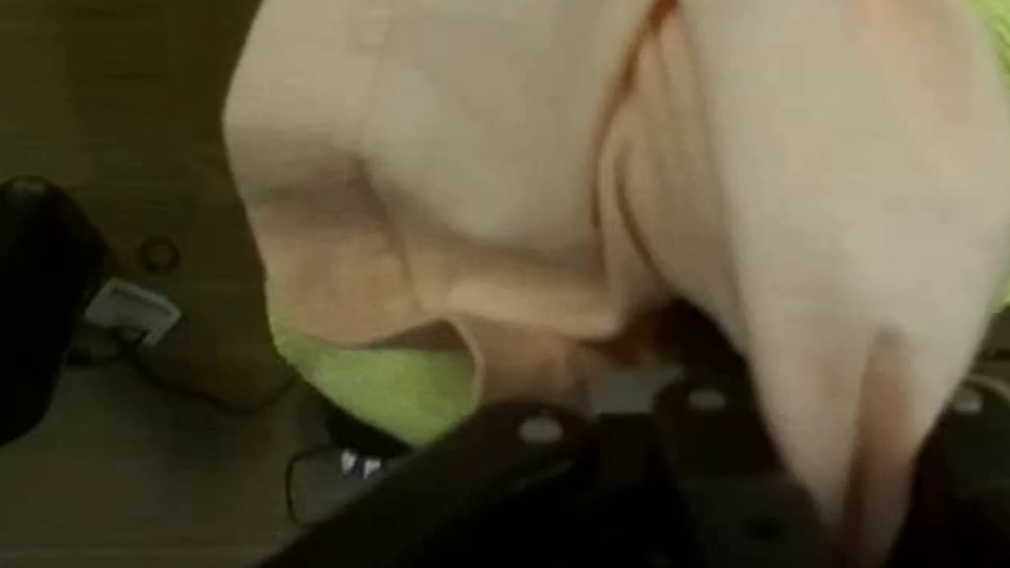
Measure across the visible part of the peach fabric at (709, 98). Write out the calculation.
True span ≈ 8.9 cm
Opposite edges: (228, 98), (1009, 98)
Span in the image = 1009 − 228 = 781 px
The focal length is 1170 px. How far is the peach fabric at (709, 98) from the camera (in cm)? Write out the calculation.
Depth = focal length × true span ÷ span in the image = 1170 × 8.9 ÷ 781 = 13.3 cm
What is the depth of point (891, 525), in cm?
12.7
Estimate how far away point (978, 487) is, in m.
0.105
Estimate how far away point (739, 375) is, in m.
0.134
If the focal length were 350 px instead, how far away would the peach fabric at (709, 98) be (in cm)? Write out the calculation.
Depth = focal length × true span ÷ span in the image = 350 × 8.9 ÷ 781 = 4.0 cm
